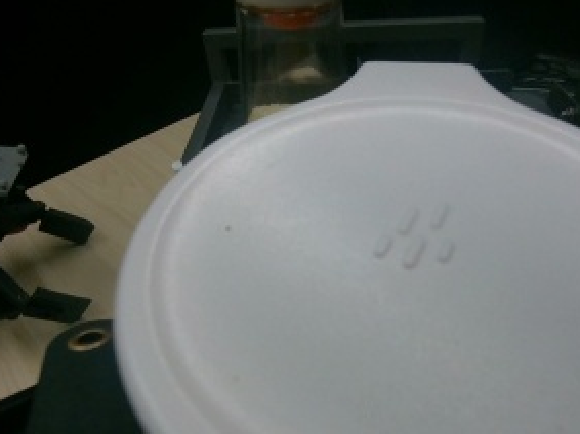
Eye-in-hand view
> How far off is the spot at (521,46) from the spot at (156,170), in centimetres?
They're about 237.9 cm apart.
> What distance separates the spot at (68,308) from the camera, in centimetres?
34.0 cm from the camera.
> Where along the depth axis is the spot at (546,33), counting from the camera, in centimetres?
It's 236.1 cm away.
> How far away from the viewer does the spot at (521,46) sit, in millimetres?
The camera is 2251 mm from the spot at (521,46).
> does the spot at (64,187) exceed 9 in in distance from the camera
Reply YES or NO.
YES
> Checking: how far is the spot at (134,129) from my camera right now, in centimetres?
Depth: 120.1 cm.
